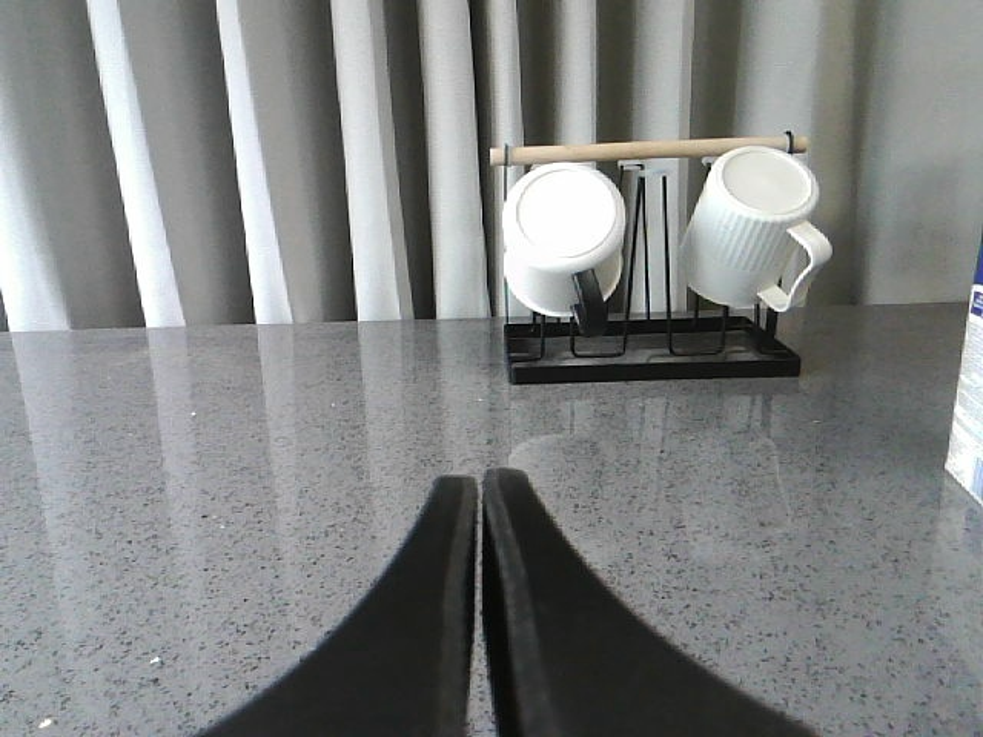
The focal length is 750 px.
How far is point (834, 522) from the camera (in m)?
0.38
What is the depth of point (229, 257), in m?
0.82
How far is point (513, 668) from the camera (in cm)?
7.1
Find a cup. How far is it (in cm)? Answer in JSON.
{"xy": [759, 195], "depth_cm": 53.1}
